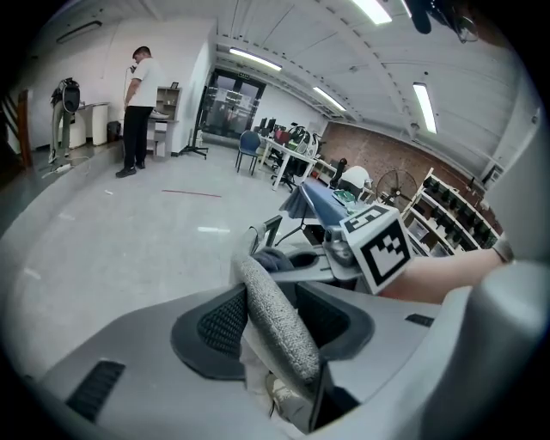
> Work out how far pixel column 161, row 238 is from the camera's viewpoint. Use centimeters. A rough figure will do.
roughly 82 cm
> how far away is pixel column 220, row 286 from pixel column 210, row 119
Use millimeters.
roughly 5176 mm
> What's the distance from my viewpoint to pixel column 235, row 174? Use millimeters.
roughly 2288 mm
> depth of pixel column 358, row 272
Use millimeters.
roughly 116 mm
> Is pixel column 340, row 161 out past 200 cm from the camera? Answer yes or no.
yes
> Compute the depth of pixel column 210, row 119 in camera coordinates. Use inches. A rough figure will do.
roughly 140 in
